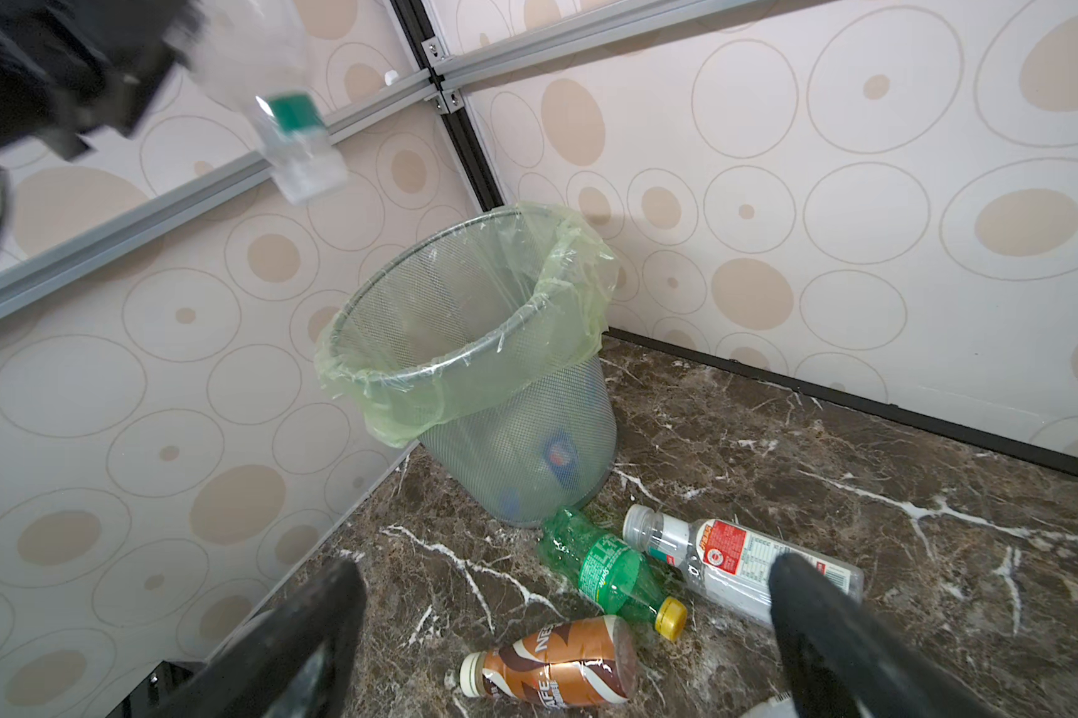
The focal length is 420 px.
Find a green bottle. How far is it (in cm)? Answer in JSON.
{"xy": [607, 572], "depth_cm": 39.4}
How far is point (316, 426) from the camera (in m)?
0.63
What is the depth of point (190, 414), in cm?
51.6
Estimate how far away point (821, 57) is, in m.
0.36
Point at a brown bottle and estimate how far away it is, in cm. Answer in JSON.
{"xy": [549, 673], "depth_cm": 35.5}
